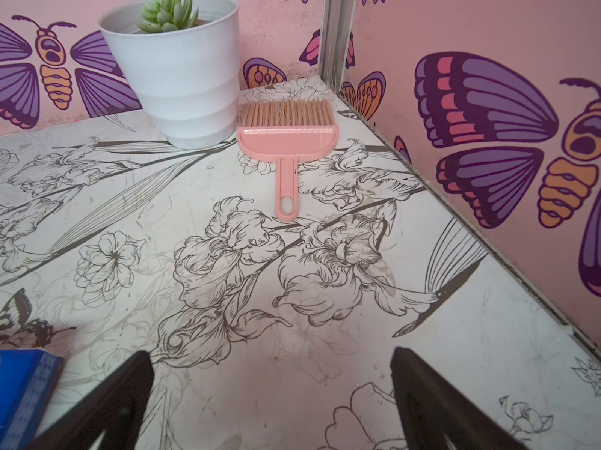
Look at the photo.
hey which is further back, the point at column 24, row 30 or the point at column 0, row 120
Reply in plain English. The point at column 0, row 120 is the farther one.
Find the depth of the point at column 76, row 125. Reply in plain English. Somewhere near 30.8 cm.
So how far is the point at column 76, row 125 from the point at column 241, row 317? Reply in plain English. It's about 34.9 cm.
